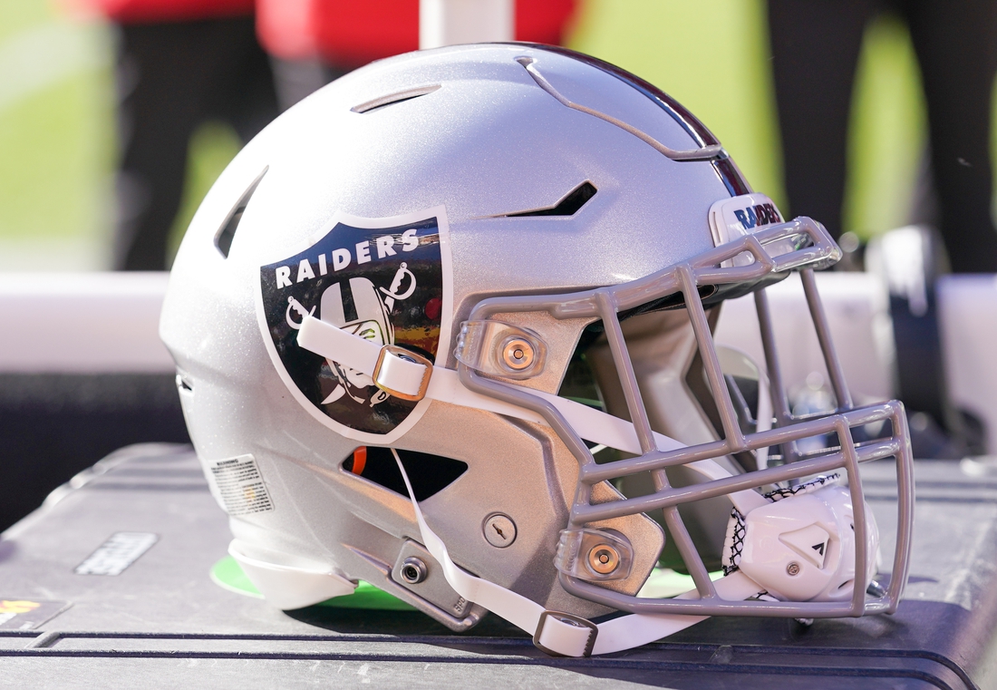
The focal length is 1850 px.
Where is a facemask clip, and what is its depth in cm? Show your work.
Pixel: (500, 349)
Edge pixels: (457, 339), (545, 358)
Size in pixels = sqrt((545 - 457)^2 + (358 - 339)^2) = 90 px
Physical size: about 4.0 cm
Depth = focal length * physical size / size in pixels = 1850 * 4.0 / 90 = 82.2 cm
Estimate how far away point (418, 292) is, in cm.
83.2
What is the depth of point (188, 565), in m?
0.987
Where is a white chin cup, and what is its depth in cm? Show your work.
Pixel: (808, 547)
Edge pixels: (740, 554), (878, 538)
Size in pixels = sqrt((878 - 740)^2 + (554 - 538)^2) = 139 px
Physical size: about 6.2 cm
Depth = focal length * physical size / size in pixels = 1850 * 6.2 / 139 = 82.5 cm
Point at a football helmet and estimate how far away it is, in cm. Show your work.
Pixel: (519, 361)
Edge pixels: (197, 218), (908, 540)
Size in pixels = sqrt((908 - 197)^2 + (540 - 218)^2) = 781 px
Physical size: about 35.6 cm
Depth = focal length * physical size / size in pixels = 1850 * 35.6 / 781 = 84.3 cm
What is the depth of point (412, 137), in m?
0.856
